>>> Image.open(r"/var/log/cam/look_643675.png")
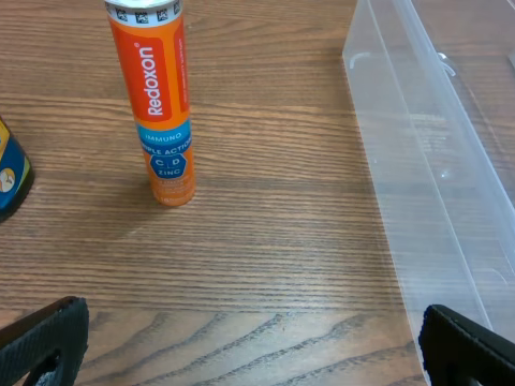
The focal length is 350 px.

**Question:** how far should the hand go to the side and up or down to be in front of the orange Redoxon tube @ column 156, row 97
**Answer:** Left by 4.1 centimetres, then up by 4.4 centimetres

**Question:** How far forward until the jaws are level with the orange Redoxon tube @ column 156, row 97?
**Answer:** About 8.1 centimetres

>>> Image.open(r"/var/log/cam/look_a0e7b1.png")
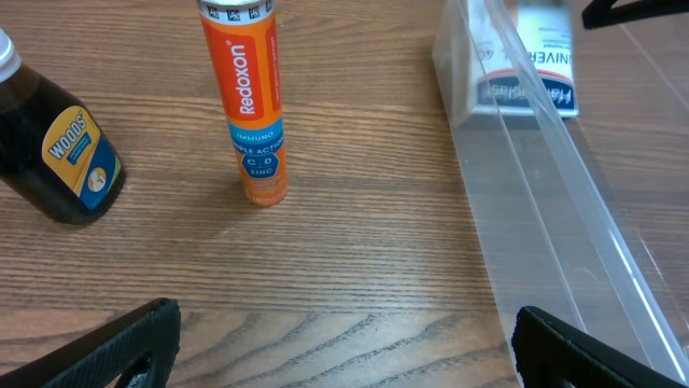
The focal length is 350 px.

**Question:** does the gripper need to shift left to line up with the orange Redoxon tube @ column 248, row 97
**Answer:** Yes

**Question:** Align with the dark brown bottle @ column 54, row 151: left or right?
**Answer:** Left

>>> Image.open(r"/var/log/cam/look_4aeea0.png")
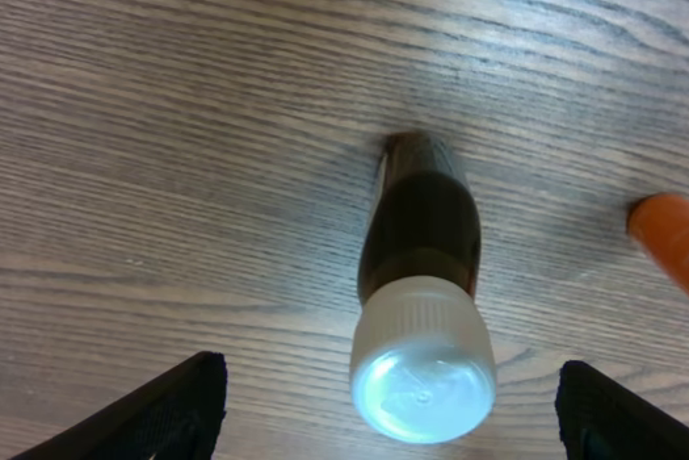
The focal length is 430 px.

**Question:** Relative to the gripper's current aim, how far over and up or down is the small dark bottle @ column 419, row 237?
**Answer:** Right by 0.8 centimetres, then up by 2.3 centimetres

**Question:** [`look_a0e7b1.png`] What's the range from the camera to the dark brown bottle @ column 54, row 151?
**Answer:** About 16.5 centimetres

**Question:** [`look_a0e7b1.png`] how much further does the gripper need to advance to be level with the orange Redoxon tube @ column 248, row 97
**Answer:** About 8.1 centimetres

